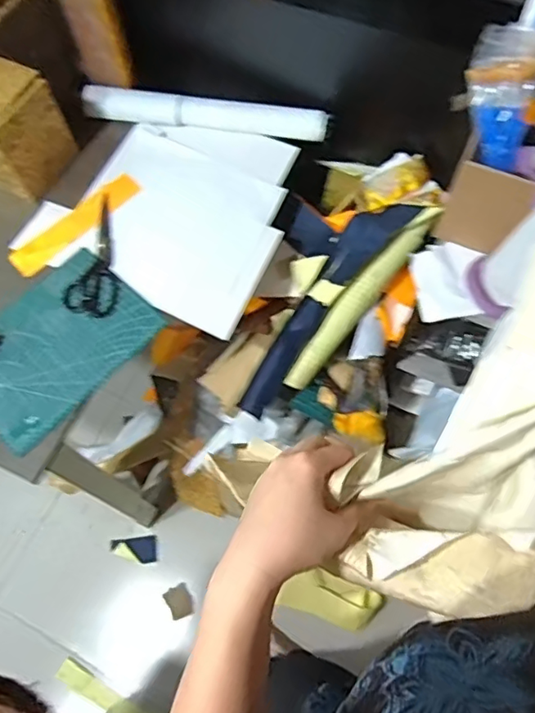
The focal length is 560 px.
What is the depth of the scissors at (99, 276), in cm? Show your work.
Edges: (108, 200), (64, 306)
Real size across the view ≈ 19.2 cm
Size in the image = √((108 - 64)² + (306 - 200)²) = 115 px
Depth = focal length × real size / size in the image = 560 × 19.2 / 115 = 93.5 cm
